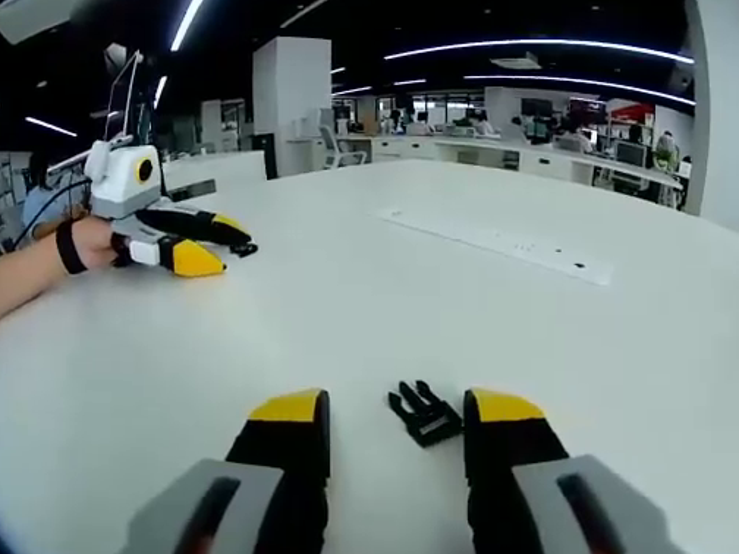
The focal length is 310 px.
| sensor-to-spot at (167, 87) distance | 405.7 centimetres |
| the spot at (440, 493) distance from viewpoint | 8.6 centimetres |
| distance camera to the spot at (232, 378) | 14.3 centimetres |
| the spot at (565, 424) distance to camera | 10.0 centimetres |
| distance from camera to the spot at (266, 88) | 413.8 centimetres |
